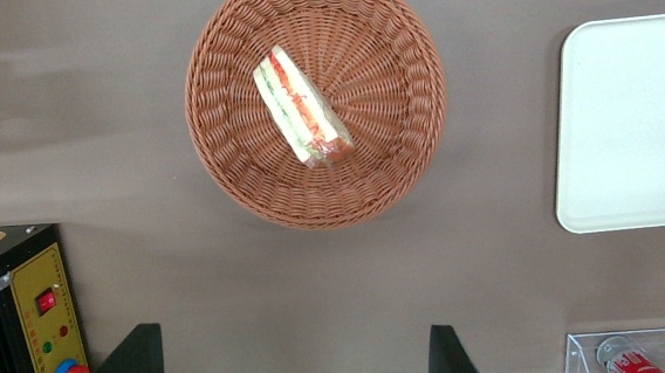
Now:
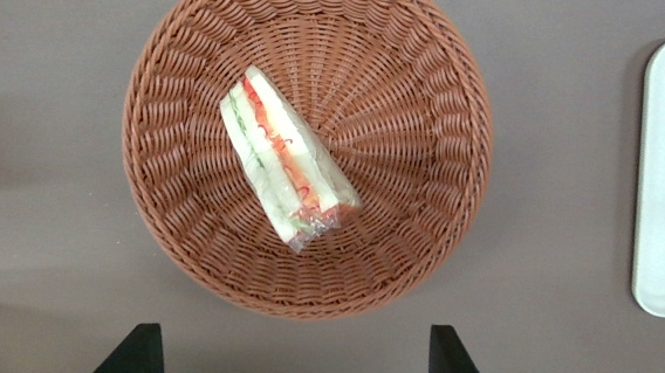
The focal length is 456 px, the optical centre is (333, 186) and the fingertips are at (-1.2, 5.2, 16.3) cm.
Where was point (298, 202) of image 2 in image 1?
[311, 136]
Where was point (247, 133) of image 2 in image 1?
[274, 92]
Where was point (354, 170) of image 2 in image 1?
[349, 121]
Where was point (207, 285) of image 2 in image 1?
[244, 204]
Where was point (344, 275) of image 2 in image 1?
[342, 199]
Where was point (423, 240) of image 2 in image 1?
[398, 171]
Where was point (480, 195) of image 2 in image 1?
[438, 138]
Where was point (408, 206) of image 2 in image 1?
[388, 149]
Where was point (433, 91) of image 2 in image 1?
[406, 64]
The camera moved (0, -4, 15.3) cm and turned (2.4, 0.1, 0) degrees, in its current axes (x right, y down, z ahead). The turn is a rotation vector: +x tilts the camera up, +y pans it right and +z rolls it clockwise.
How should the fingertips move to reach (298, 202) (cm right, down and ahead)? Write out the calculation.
Same point in image 1: (311, 136)
Lens distortion: small
Corrected for the turn = (311, 136) rotated by (-2.4, -0.1, 0) degrees = (310, 155)
Shift in y = 155 - 202 = -47 px
Pixels from centre = 155 - 186 = -31 px
Depth = (focal length · move down - pixels from centre · move ahead) / shift = (456 · (-4) - (-31) · 15.3) / (-47) = (-1824 - (-474.3)) / (-47) = -1349.7 / (-47) = 28.7 cm
Right of the camera = (x - centre x) · depth / focal length = (298 - 333) · 28.7 / 456 = -2.2 cm
Down from the camera = (y - centre y) · depth / focal length = (202 - 186) · 28.7 / 456 = 1.0 cm
From the fingertips = (right, down, depth) - fingertips = (-2.2, 1.0, 28.7) - (-1.2, 5.2, 16.3) = (-1.0, -4.2, 12.4) cm
Between the fingers? no
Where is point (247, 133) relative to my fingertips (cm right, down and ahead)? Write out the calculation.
Same point in image 1: (274, 92)
Lens distortion: small
Corrected for the turn = (274, 92) rotated by (-2.4, -0.1, 0) degrees = (274, 112)
Shift in x = 274 - 247 = 27 px
Pixels from centre = 274 - 333 = -59 px
Depth = (focal length · move right - pixels from centre · move ahead) / shift = (456 · 0 - (-59) · 15.3) / 27 = (0 - (-902.7)) / 27 = 902.7 / 27 = 33.4 cm
Right of the camera = (x - centre x) · depth / focal length = (247 - 333) · 33.4 / 456 = -6.3 cm
Down from the camera = (y - centre y) · depth / focal length = (133 - 186) · 33.4 / 456 = -3.9 cm
From the fingertips = (right, down, depth) - fingertips = (-6.3, -3.9, 33.4) - (-1.2, 5.2, 16.3) = (-5.1, -9.1, 17.1) cm
Between the fingers? no
